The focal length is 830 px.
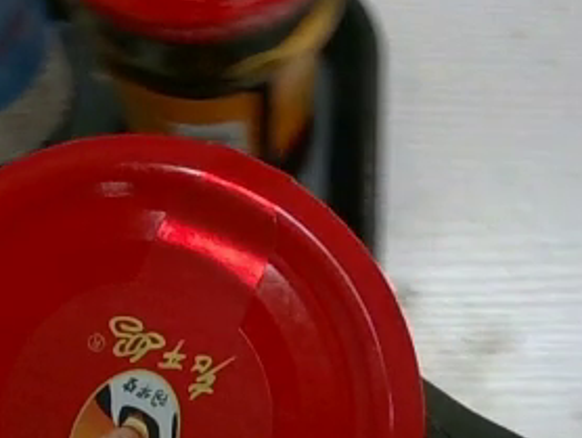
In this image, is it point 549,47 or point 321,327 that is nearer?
point 321,327

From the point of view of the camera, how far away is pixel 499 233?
291 mm

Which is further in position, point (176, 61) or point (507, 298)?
point (507, 298)

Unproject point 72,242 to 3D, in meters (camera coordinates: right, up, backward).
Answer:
(-0.025, -0.003, -0.092)

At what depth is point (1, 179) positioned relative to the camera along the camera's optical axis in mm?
93

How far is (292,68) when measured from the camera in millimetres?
199

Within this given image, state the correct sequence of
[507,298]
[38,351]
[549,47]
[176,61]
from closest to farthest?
[38,351]
[176,61]
[507,298]
[549,47]

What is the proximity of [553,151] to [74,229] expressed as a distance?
241mm

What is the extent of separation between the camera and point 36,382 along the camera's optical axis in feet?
0.29

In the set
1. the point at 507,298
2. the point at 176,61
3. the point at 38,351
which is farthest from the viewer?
the point at 507,298

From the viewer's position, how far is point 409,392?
9.1 centimetres

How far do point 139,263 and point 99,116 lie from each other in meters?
0.22

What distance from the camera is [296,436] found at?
0.288 feet

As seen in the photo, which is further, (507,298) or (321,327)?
(507,298)

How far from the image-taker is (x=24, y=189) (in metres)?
0.09

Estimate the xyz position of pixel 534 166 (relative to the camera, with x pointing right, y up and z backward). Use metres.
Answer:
(0.084, 0.018, -0.300)

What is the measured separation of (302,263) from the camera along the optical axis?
0.09m

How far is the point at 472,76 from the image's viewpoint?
0.31 m

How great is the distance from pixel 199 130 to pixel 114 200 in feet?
0.40

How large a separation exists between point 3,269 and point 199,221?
2.3 cm

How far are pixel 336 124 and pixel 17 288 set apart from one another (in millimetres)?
217

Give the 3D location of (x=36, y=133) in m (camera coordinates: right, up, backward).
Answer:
(-0.089, 0.030, -0.281)

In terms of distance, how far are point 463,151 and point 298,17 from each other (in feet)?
0.45
